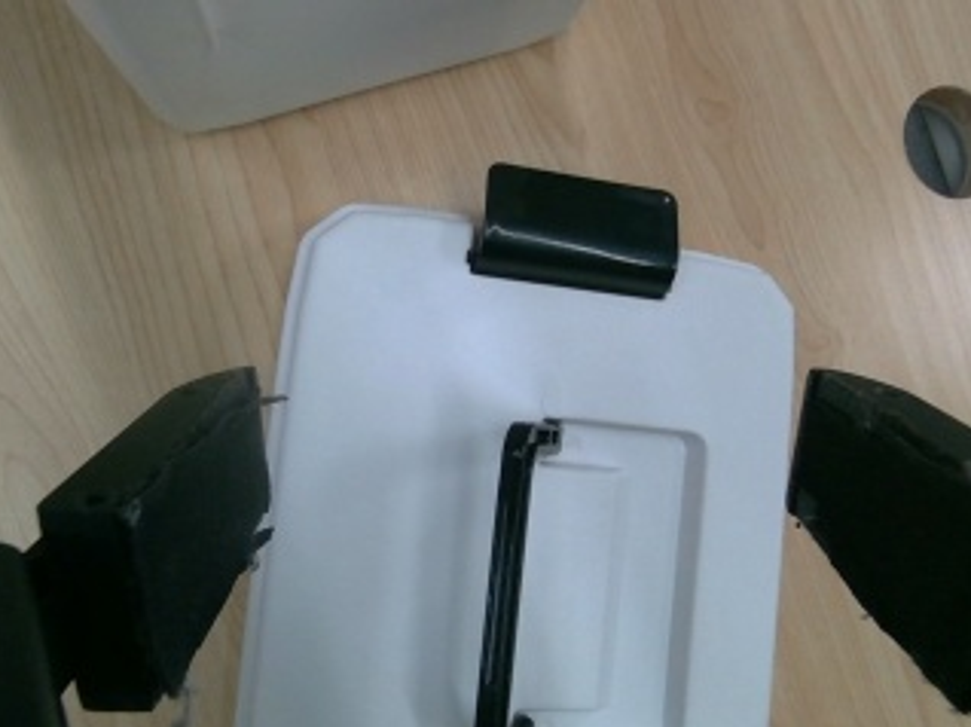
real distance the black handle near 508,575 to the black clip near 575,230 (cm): 10.8
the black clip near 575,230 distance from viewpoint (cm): 21.2
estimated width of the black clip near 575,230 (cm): 3.6
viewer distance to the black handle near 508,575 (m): 0.176
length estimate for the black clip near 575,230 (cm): 6.3
